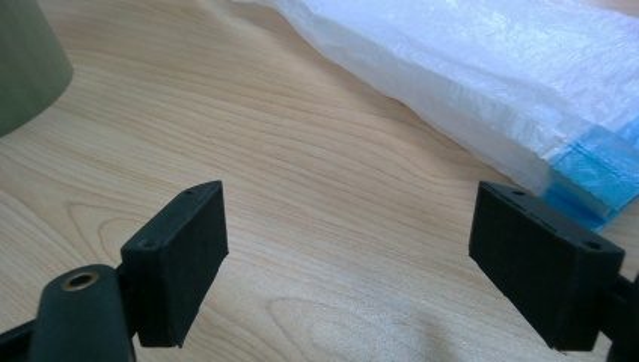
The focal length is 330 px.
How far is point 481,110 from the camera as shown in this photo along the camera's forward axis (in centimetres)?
15.4

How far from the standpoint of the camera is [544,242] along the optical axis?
0.07 m

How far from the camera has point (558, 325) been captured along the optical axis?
0.07 metres

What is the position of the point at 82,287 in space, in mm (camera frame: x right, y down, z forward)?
(-44, 20, 60)

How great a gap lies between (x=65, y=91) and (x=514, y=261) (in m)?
0.32

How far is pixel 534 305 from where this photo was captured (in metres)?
0.07

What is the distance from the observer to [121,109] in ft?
0.76

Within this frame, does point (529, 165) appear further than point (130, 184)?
No

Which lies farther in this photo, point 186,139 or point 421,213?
point 186,139

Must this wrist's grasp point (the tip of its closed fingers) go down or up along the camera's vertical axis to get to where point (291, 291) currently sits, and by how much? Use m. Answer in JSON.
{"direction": "down", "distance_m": 0.039}

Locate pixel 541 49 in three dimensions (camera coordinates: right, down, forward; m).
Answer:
(0.168, -0.099, 0.244)

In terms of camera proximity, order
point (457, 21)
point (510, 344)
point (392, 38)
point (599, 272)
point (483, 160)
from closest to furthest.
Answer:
point (599, 272) → point (510, 344) → point (483, 160) → point (392, 38) → point (457, 21)

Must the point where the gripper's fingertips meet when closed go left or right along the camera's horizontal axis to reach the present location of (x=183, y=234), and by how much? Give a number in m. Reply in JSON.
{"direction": "left", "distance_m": 0.039}

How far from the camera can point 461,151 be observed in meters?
0.18

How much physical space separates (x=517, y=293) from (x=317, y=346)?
0.237ft

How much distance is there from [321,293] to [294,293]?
0.036 feet

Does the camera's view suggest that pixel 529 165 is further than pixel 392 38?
No

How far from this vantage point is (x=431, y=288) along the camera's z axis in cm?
13.2

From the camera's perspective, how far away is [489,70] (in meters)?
0.23

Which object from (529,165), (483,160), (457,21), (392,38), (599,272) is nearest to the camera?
(599,272)

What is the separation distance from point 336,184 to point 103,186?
0.13 metres

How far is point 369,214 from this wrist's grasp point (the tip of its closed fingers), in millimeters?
49

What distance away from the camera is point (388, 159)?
0.596 feet

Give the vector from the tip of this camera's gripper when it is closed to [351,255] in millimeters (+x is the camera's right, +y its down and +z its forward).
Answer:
(6, 26, 31)

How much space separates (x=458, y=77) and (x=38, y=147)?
258mm

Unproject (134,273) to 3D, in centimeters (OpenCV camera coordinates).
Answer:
(-3.6, 1.8, 6.5)

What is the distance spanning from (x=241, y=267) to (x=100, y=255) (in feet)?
0.23
